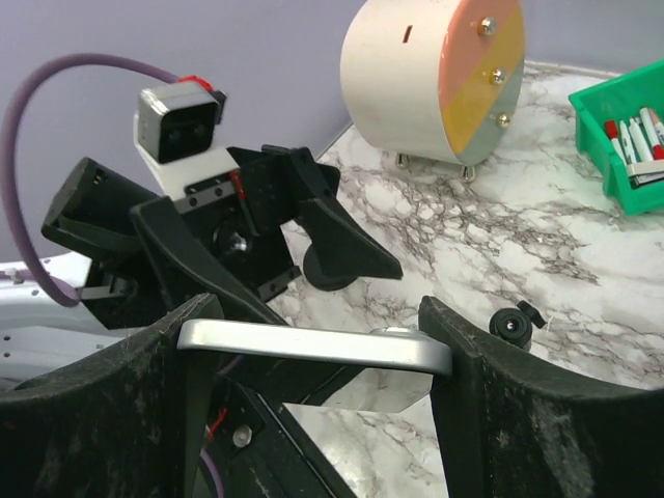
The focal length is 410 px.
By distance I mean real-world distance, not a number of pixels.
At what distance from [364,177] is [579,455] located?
71.2cm

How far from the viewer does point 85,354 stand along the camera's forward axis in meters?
0.47

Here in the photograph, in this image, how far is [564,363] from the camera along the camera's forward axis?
0.45 meters

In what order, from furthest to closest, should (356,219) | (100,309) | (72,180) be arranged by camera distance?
(356,219) > (100,309) > (72,180)

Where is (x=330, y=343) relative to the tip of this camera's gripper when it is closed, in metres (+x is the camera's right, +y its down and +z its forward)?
(0.005, 0.001, -0.056)

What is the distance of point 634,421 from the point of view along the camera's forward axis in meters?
0.04

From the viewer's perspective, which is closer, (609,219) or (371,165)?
(609,219)

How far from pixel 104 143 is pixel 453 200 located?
55.6 cm

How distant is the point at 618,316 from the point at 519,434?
484 mm

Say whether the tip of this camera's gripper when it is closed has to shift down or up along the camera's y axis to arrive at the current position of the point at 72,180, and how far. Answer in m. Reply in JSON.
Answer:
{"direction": "up", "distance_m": 0.072}

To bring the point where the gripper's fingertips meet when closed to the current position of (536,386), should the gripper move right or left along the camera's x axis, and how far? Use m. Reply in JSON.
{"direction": "right", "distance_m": 0.039}

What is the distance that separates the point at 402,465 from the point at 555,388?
0.46 meters

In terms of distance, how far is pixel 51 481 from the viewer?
0.205ft

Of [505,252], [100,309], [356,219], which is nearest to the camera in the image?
[100,309]

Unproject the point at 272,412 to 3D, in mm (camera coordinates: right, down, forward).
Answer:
(-89, 227, 575)

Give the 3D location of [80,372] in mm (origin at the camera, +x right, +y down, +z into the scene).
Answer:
(-50, 24, 79)

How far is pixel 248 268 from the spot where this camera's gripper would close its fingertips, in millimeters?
148

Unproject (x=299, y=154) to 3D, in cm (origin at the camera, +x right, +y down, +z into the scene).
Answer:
(-2.6, -7.2, 29.8)

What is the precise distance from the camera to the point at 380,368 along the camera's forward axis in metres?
0.09

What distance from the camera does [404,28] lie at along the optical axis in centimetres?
50.4

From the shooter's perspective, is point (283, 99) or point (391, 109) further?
point (283, 99)

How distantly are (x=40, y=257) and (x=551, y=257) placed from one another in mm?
765

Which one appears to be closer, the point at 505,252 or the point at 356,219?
the point at 505,252

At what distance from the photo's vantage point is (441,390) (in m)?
0.12

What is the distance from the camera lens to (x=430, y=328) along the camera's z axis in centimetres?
12.9

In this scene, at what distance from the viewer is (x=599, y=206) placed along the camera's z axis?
0.53 metres

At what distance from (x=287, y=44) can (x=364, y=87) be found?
0.897 ft
